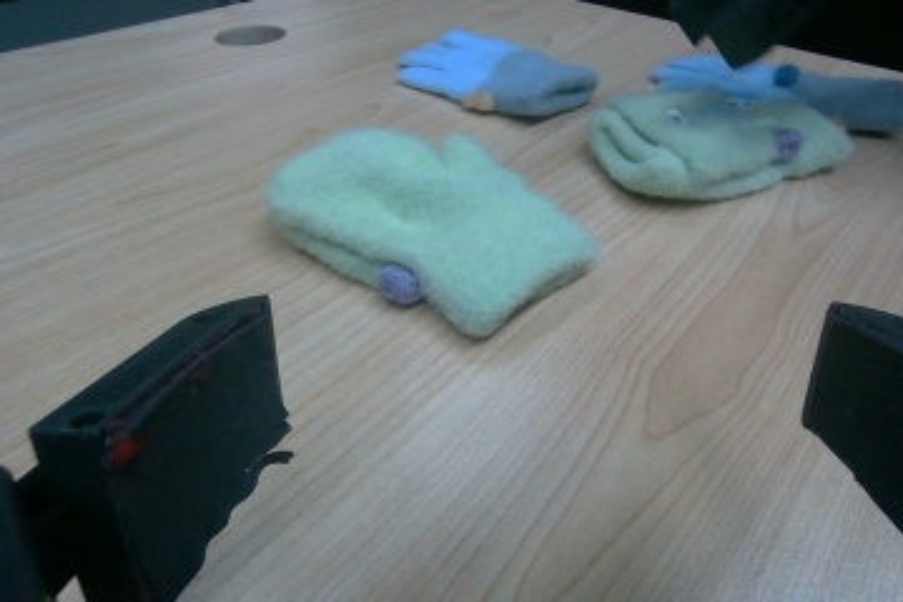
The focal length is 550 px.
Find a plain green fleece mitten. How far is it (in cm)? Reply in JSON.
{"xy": [430, 227], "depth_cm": 18.9}
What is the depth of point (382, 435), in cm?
14.5
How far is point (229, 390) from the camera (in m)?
0.074
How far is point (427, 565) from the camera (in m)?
0.120
